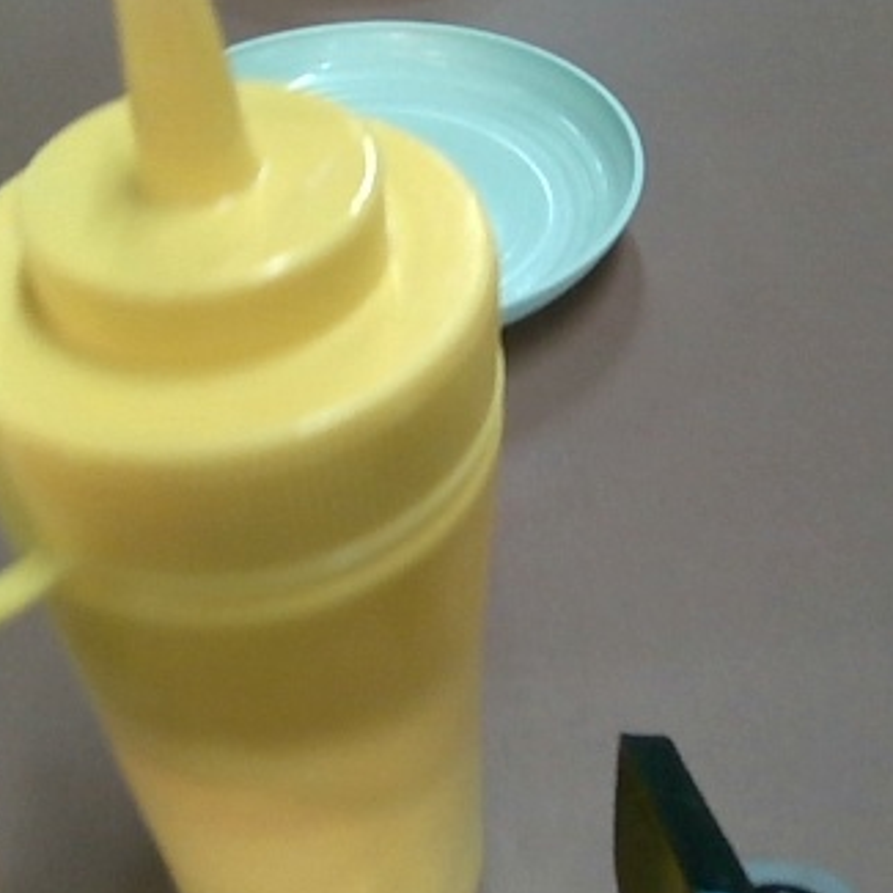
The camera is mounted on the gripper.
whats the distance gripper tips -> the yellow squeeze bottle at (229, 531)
7.9 centimetres
